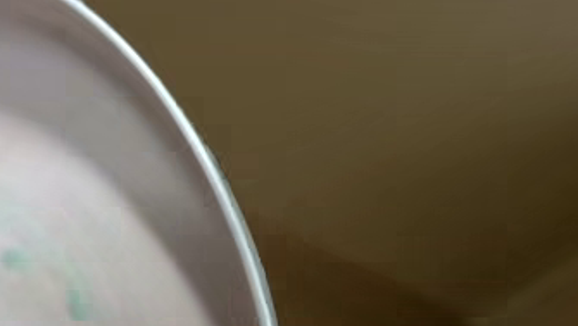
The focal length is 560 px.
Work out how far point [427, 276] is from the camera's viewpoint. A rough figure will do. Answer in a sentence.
I'd estimate 0.82 m.
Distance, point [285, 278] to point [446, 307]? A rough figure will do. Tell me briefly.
Looks like 0.35 m.
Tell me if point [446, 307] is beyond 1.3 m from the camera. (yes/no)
No
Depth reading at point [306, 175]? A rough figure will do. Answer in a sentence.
It's roughly 0.65 m from the lens.
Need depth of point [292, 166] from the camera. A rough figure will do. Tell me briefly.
Close to 0.64 m.
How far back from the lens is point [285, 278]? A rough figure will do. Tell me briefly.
About 0.64 m.
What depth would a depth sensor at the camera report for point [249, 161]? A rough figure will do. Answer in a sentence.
Point [249, 161] sits about 0.63 m away.
